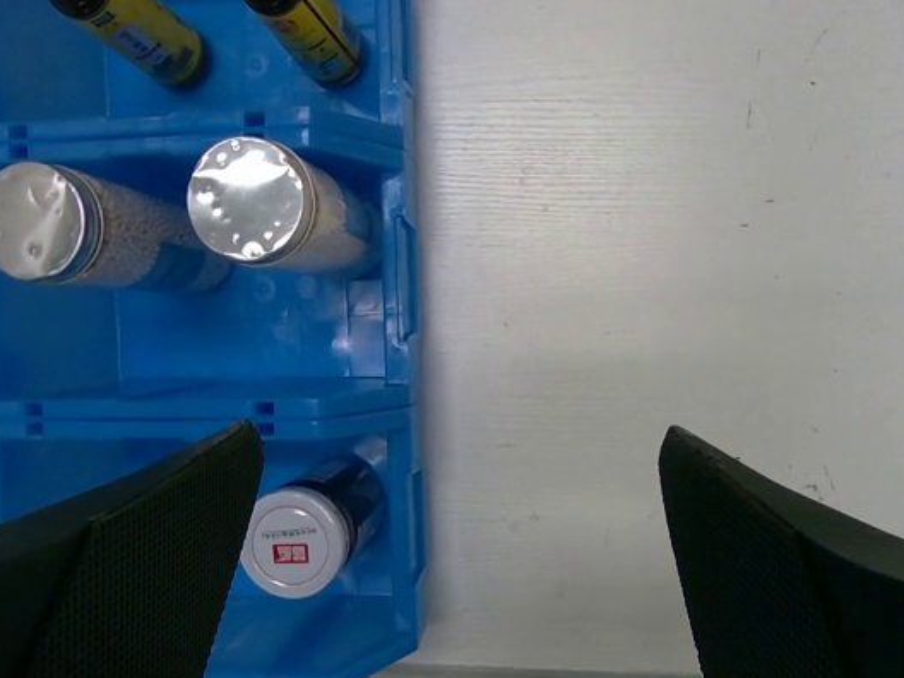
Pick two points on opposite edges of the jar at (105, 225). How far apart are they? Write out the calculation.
True span ≈ 5.1 cm
Edge pixels: (99, 284), (110, 184)
Apparent span = √((110 − 99)² + (284 − 184)²) = 101 px
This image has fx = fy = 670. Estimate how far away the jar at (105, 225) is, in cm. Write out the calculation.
Depth = focal length × true span ÷ apparent span = 670 × 5.1 ÷ 101 = 33.8 cm
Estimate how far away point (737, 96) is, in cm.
42.5
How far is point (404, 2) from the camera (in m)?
0.414
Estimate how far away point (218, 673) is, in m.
0.366
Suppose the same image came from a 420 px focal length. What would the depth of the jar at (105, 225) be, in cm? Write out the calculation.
Depth = focal length × true span ÷ apparent span = 420 × 5.1 ÷ 101 = 21.2 cm
